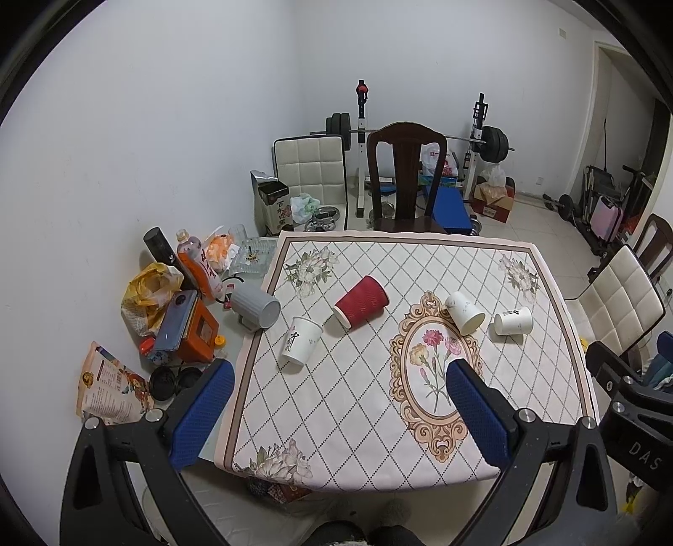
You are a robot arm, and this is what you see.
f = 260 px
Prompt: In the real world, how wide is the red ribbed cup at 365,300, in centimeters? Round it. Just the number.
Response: 8

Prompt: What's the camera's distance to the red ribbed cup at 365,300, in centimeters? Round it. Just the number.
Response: 57

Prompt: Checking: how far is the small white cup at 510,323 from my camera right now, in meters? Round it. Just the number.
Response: 0.51

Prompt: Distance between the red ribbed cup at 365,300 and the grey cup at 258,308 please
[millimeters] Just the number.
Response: 242

